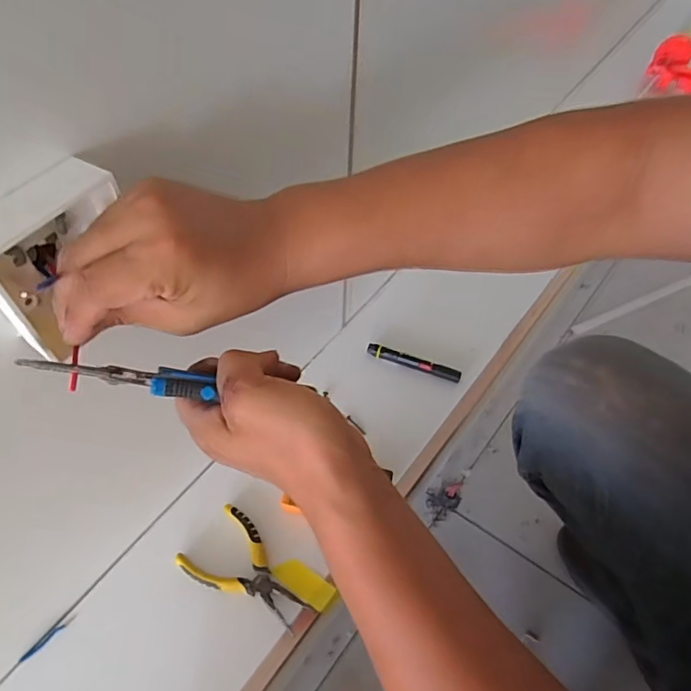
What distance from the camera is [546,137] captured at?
0.333 m

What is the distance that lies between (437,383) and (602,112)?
41.8cm

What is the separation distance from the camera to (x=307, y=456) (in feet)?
0.859

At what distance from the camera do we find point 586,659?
2.125ft

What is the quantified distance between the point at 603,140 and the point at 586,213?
38mm

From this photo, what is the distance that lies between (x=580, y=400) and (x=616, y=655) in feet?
1.409

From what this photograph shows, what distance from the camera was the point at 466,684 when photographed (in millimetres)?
226

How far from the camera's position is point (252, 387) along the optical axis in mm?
265

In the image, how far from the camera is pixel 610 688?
0.619 meters

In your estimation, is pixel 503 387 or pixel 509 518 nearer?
pixel 509 518

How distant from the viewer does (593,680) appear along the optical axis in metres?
0.627

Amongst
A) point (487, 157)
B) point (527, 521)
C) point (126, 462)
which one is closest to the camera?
point (487, 157)

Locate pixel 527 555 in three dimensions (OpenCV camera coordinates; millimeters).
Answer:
(277, 324, 751)

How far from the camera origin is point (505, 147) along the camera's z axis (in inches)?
13.18

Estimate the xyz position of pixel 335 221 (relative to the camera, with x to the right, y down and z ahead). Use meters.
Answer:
(-0.007, -0.069, 0.322)

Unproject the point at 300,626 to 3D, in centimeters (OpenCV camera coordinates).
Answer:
(-5.0, 30.7, 51.1)

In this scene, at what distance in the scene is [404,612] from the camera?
0.239 m

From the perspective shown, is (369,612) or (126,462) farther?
(126,462)

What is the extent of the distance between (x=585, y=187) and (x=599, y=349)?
0.760 feet

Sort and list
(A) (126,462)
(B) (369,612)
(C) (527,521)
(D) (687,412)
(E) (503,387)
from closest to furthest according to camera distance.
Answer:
(B) (369,612) → (D) (687,412) → (A) (126,462) → (C) (527,521) → (E) (503,387)

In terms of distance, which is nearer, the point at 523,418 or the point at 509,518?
the point at 523,418

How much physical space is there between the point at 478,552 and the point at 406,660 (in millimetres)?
574

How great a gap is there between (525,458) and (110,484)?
1.548 ft
